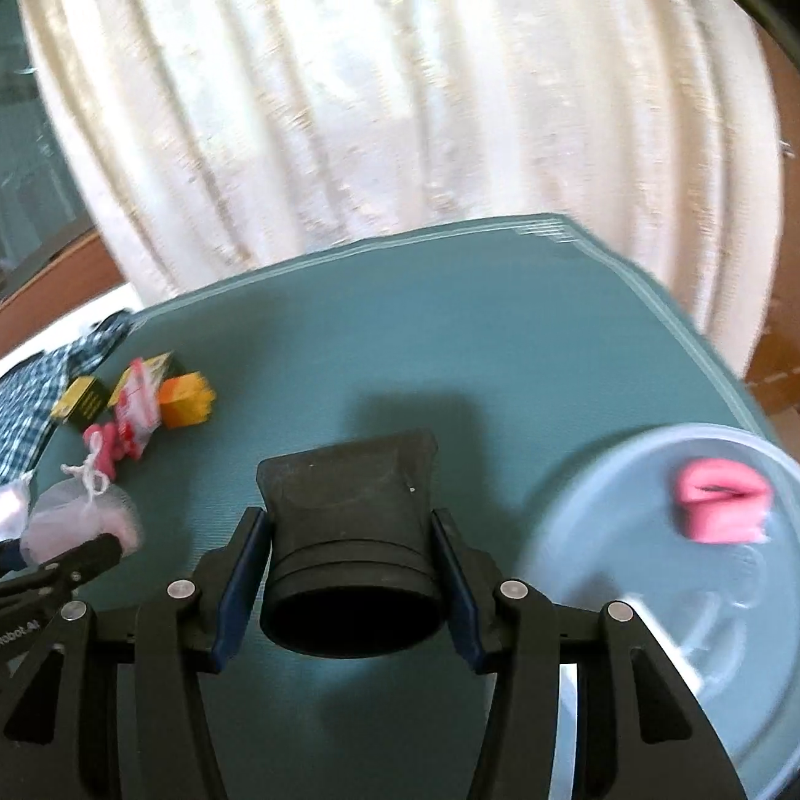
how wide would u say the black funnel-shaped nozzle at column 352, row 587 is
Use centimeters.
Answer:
About 4.3 centimeters.
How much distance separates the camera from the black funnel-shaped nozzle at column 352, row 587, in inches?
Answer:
About 3.2 inches from the camera.
